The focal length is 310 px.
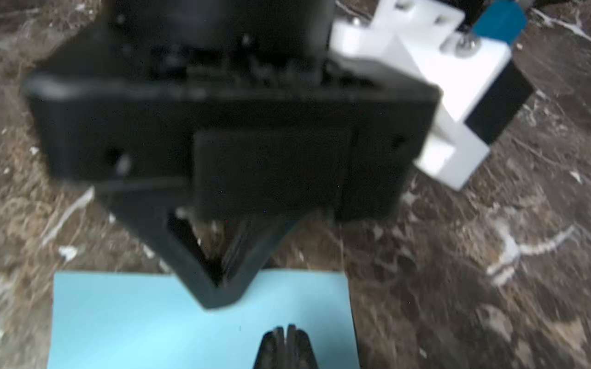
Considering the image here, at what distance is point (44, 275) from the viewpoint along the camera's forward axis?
0.436ft

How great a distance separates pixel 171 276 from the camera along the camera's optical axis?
141 mm

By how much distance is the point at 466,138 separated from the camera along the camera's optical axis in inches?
4.22

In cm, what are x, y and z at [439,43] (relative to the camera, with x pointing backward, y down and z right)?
(-10.0, -4.3, 4.6)

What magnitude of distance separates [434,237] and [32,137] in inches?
8.93

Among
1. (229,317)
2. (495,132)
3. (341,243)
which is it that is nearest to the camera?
(495,132)

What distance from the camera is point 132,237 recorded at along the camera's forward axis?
0.147 meters

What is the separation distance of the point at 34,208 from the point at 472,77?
0.640 feet

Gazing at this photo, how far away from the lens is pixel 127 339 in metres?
0.126

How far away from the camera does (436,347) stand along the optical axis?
0.144m

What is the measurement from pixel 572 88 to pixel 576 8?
0.152 meters

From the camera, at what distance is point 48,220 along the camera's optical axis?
0.145m

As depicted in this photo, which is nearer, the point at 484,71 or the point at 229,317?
the point at 484,71

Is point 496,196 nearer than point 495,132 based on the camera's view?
No

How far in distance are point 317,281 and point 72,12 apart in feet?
0.847

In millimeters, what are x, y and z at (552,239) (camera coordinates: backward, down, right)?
(-182, 28, 143)

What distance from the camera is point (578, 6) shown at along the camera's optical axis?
341 mm

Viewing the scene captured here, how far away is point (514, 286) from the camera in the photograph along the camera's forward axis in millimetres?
164

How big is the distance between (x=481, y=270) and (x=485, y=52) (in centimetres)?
10.9

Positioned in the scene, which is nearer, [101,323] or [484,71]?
[484,71]

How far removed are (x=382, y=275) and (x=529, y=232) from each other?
9.4 centimetres

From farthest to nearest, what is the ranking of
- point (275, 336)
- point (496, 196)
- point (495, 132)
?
point (496, 196)
point (495, 132)
point (275, 336)

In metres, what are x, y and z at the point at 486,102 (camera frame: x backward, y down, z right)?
(-0.104, -0.026, 0.063)
